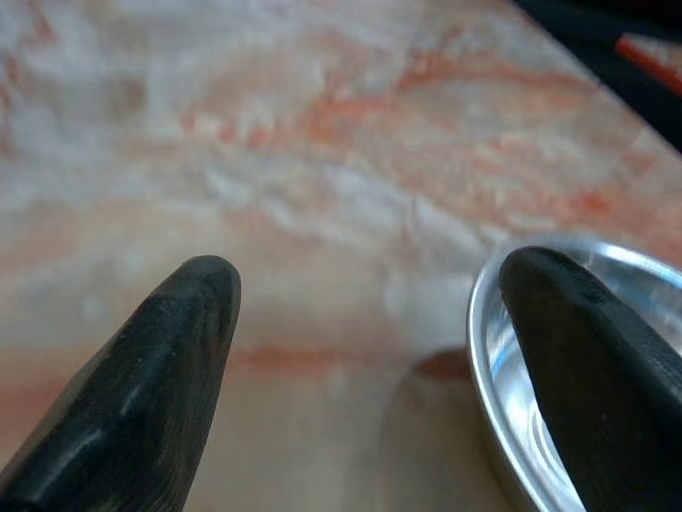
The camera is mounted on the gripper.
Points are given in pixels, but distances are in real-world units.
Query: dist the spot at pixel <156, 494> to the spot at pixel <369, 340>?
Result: 12.9 cm.
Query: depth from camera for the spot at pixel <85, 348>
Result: 15.5 cm.
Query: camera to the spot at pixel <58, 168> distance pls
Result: 21.6 cm.
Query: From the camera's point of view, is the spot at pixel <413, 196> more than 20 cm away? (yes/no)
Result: Yes.
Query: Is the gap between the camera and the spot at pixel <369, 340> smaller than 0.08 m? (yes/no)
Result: No.
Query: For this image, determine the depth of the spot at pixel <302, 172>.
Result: 26.1 cm.
